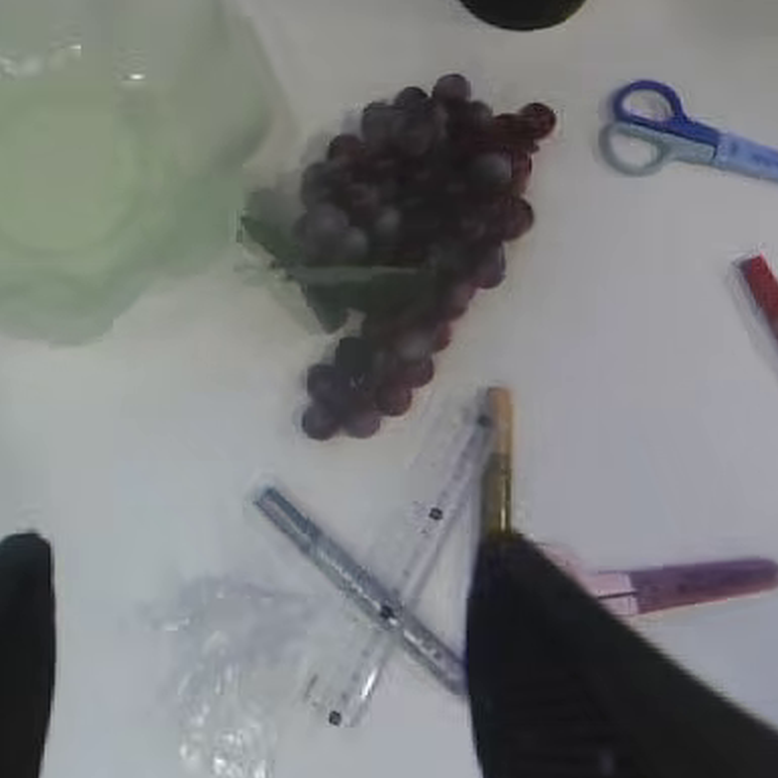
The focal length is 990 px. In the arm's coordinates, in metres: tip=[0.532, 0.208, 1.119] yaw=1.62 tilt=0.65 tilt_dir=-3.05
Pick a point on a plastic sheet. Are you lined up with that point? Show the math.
Plastic sheet: pixel (241, 673)
Going straight down, the gripper lands at: (272, 622)
Gap right in the picture ≈ -0.014 m
Gap up in the picture ≈ -0.022 m
Picture right, in the arm's axes = (cos(yaw), sin(yaw)) = (cos(1.62), sin(1.62)) = (-0.049, 0.999)
Picture up, in the arm's axes = (-sin(yaw), cos(yaw)) = (-0.999, -0.049)
Move = gap right × picture right + gap up × picture up = -0.014 × (-0.049, 0.999) + (-0.022) × (-0.999, -0.049) = (0.023, -0.013) m
Target = tip + move = (0.532, 0.208) + (0.023, -0.013) = (0.555, 0.195) m
Length of the move = √(0.023² + (-0.013)²) = 0.026 m
Lined up (within 0.02 m)? 0.026 ≥ 0.02, so no
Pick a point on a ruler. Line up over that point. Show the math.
Ruler: pixel (405, 566)
Going straight down, the gripper lands at: (272, 622)
Gap right in the picture ≈ 0.061 m
Gap up in the picture ≈ 0.026 m
Picture right, in the arm's axes = (cos(yaw), sin(yaw)) = (cos(1.62), sin(1.62)) = (-0.049, 0.999)
Picture up, in the arm's axes = (-sin(yaw), cos(yaw)) = (-0.999, -0.049)
Move = gap right × picture right + gap up × picture up = 0.061 × (-0.049, 0.999) + 0.026 × (-0.999, -0.049) = (-0.029, 0.060) m
Target = tip + move = (0.532, 0.208) + (-0.029, 0.060) = (0.503, 0.268) m
Length of the move = √((-0.029)² + 0.060²) = 0.067 m
Lined up before moving (within 0.02 m)? 0.067 ≥ 0.02, so no
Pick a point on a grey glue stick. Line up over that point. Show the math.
Grey glue stick: pixel (356, 585)
Going straight down, the gripper lands at: (272, 622)
Gap right in the picture ≈ 0.038 m
Gap up in the picture ≈ 0.017 m
Picture right, in the arm's axes = (cos(yaw), sin(yaw)) = (cos(1.62), sin(1.62)) = (-0.049, 0.999)
Picture up, in the arm's axes = (-sin(yaw), cos(yaw)) = (-0.999, -0.049)
Move = gap right × picture right + gap up × picture up = 0.038 × (-0.049, 0.999) + 0.017 × (-0.999, -0.049) = (-0.019, 0.037) m
Target = tip + move = (0.532, 0.208) + (-0.019, 0.037) = (0.513, 0.245) m
Length of the move = √((-0.019)² + 0.037²) = 0.042 m
Lined up before moving (within 0.02 m)? 0.042 ≥ 0.02, so no
